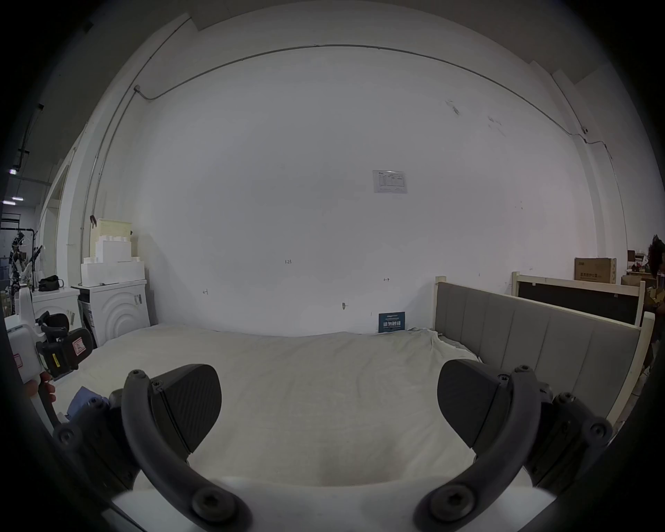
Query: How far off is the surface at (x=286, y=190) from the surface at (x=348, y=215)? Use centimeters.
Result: 43.5 centimeters
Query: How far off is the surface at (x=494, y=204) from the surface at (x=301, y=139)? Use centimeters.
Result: 157.4 centimeters
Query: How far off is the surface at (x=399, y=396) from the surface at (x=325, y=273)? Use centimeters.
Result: 82.3 centimeters
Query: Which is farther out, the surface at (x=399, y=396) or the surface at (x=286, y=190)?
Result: The surface at (x=286, y=190)
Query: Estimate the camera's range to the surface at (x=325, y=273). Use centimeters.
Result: 121.2 centimeters
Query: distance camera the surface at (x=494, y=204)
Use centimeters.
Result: 118.1 centimeters
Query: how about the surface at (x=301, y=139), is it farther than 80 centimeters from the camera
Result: Yep
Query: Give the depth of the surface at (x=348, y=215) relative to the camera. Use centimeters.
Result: 120.1 centimeters
